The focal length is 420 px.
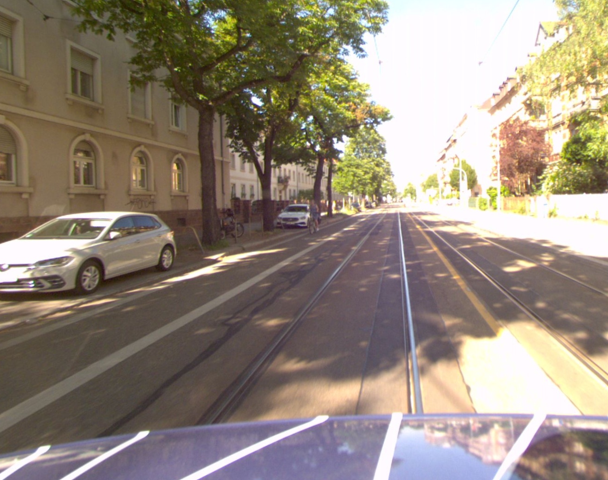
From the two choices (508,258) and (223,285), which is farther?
(508,258)

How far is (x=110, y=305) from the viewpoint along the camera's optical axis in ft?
28.4

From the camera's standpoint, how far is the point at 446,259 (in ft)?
35.9

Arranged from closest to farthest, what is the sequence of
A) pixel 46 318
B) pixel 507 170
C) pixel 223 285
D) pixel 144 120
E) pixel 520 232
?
pixel 46 318 → pixel 223 285 → pixel 520 232 → pixel 144 120 → pixel 507 170

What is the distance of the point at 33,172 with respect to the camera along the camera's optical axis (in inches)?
550

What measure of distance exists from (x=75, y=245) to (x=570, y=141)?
1293 inches

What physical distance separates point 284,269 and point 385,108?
21885mm

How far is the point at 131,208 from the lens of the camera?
1834 centimetres

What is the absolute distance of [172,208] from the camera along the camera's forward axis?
21305 millimetres

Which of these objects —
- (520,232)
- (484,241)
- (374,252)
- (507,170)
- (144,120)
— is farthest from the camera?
(507,170)

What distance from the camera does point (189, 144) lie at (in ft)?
74.1

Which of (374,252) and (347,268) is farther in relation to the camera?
(374,252)

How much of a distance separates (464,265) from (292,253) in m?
5.98

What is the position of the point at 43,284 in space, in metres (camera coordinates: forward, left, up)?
(8.00, 3.99, -0.65)

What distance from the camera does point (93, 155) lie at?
53.6ft

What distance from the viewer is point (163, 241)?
11.0 metres

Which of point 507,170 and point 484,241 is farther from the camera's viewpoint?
point 507,170

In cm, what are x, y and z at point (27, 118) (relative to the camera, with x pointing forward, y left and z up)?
(1359, 744, 347)

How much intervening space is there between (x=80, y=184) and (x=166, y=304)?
9.63 meters

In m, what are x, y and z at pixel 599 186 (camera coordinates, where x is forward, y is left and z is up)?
(27.05, -21.81, 3.81)

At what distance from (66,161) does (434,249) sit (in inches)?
467

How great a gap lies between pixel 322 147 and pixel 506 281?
2602cm

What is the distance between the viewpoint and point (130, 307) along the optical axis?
322 inches
